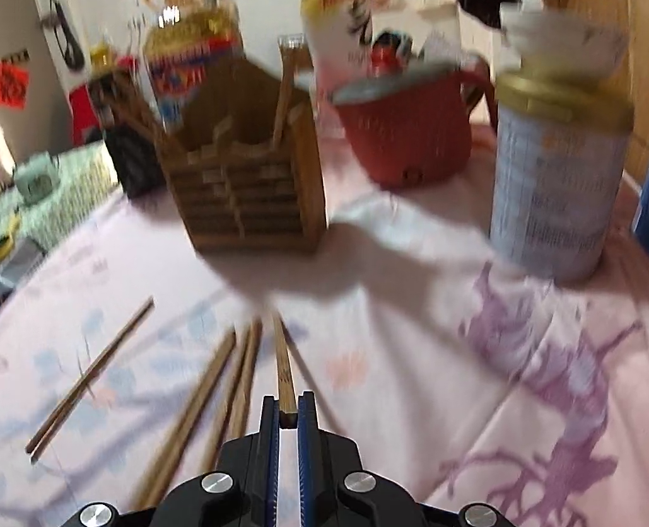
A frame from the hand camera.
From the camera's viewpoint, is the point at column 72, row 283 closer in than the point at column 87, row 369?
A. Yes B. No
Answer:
B.
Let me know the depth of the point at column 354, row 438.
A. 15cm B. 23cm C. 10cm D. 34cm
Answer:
B.
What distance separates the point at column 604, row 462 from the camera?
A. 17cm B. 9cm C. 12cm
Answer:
A.
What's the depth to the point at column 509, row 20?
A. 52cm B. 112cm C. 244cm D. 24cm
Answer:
D.
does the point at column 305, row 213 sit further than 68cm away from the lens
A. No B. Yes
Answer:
A.
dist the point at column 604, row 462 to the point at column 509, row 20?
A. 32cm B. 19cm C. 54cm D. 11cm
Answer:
A.
